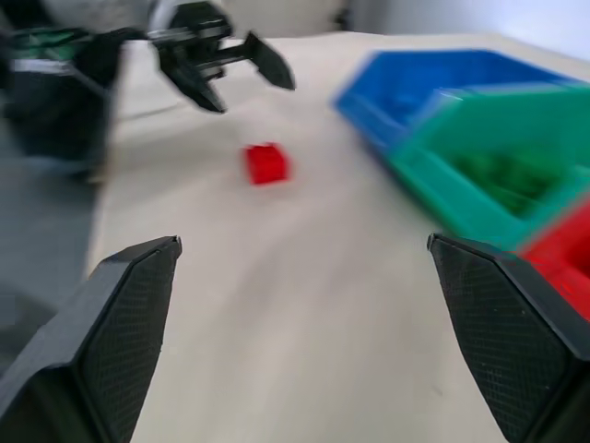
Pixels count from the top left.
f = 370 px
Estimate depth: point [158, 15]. I'd say 30.0 centimetres.
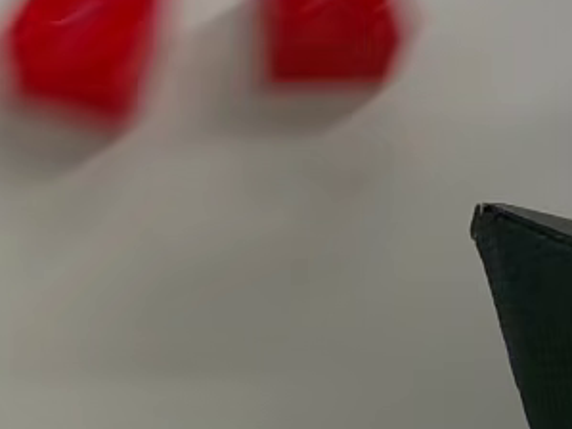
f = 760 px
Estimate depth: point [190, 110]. I'd say 16.5 centimetres.
